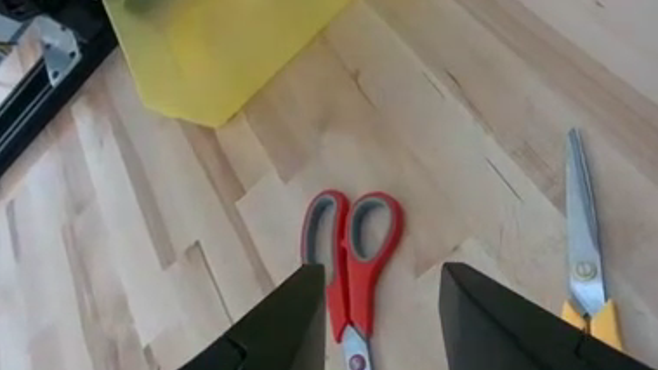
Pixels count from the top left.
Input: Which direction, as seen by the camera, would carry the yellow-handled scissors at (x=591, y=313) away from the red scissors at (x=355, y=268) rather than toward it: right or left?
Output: right
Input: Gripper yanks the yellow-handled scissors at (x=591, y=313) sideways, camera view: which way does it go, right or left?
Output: left
